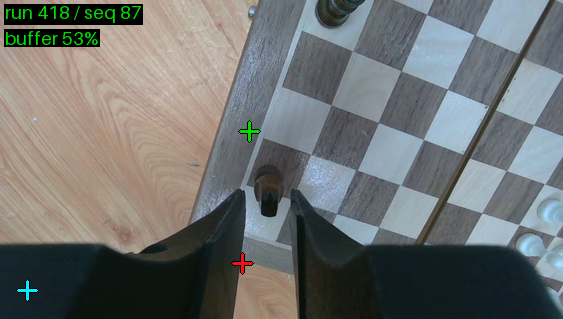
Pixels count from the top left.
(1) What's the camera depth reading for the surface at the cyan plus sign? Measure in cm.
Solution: ~3.0 centimeters
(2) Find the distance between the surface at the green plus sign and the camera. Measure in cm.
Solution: ~16.4 centimeters
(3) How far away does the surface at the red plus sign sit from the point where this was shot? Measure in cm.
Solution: ~21.7 centimeters
